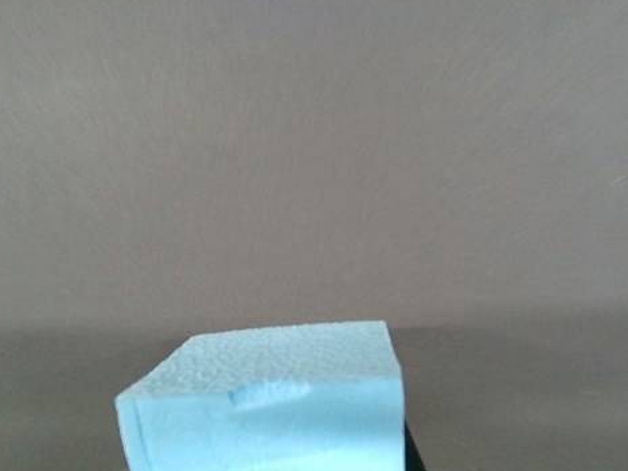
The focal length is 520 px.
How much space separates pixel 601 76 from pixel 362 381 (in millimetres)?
151

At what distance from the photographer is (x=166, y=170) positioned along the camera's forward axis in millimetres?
197

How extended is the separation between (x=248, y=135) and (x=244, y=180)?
1.7cm

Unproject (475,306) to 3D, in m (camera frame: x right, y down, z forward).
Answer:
(0.061, 0.027, 0.195)

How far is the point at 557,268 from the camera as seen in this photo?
0.193 metres

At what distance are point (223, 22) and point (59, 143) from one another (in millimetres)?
77

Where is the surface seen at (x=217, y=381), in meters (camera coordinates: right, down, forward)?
(-0.022, 0.034, 0.119)

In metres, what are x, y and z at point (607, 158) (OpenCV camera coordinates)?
(0.108, -0.028, 0.191)

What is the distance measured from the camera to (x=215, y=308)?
0.651 ft

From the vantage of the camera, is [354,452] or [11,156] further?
[11,156]

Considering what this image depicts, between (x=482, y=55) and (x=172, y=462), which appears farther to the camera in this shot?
(x=482, y=55)

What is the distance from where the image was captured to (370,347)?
0.479 feet

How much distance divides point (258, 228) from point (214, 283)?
1.07 inches

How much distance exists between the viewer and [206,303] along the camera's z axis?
199 millimetres

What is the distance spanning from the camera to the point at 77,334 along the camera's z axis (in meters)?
0.201

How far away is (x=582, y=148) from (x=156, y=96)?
0.159 m

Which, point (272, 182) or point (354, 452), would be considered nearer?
point (354, 452)

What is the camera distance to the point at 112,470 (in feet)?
0.663

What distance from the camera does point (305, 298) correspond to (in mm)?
197

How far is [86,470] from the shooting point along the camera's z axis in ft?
0.664

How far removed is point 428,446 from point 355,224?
9.1 centimetres
